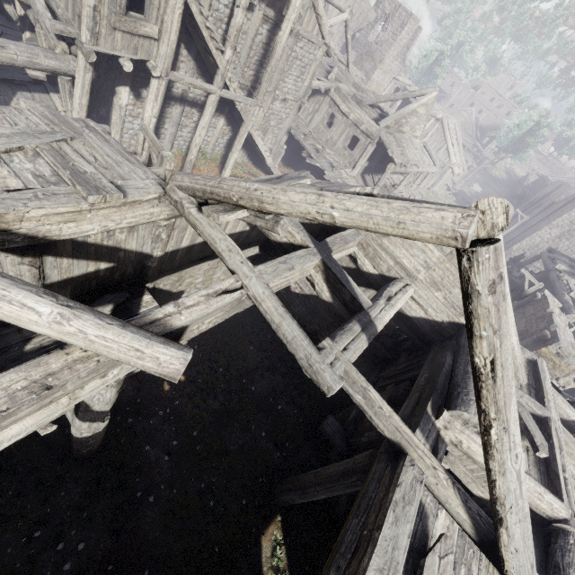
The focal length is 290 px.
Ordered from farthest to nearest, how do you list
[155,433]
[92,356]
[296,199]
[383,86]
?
[383,86] → [155,433] → [296,199] → [92,356]

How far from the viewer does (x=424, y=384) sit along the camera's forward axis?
6395 millimetres

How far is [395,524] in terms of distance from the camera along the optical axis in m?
3.74

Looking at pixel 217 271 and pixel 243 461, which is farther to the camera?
pixel 217 271

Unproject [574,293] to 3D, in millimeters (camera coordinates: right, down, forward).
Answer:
(17441, 355, 17469)

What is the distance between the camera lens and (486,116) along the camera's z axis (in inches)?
2388

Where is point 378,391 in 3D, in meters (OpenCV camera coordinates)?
(2.61, 2.97, 8.23)

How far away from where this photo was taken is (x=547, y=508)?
484cm

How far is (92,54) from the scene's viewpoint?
8.46 m

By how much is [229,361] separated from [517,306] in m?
16.9

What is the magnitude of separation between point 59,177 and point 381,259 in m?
7.40

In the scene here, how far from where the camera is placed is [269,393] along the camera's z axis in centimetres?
1007

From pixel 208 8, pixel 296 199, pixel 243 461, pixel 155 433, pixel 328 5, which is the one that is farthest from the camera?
pixel 328 5

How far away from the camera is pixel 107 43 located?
873 cm

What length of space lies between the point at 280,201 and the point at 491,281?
111 inches

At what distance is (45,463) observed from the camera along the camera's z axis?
6.46 m

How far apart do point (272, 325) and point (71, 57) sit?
10881 mm

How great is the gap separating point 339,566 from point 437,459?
230 centimetres

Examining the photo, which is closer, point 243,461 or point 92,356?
point 92,356

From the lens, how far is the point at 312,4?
1361cm

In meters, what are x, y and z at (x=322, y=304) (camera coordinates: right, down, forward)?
(1.27, 0.61, 10.55)

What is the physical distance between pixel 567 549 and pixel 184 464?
7.88m

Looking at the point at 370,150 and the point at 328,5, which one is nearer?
the point at 370,150
